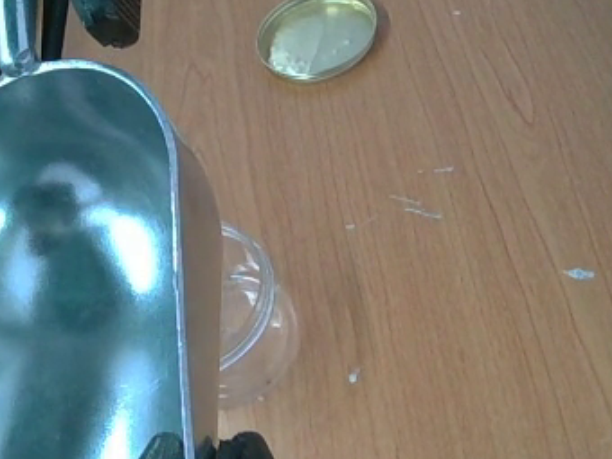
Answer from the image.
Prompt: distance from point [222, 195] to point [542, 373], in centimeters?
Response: 21.5 cm

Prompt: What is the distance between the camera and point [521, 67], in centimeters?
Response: 45.2 cm

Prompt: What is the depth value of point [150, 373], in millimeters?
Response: 126 mm

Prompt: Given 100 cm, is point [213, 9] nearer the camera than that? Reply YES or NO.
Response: YES

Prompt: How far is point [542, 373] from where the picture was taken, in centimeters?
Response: 35.0 cm

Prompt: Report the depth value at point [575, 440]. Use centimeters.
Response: 33.1 cm

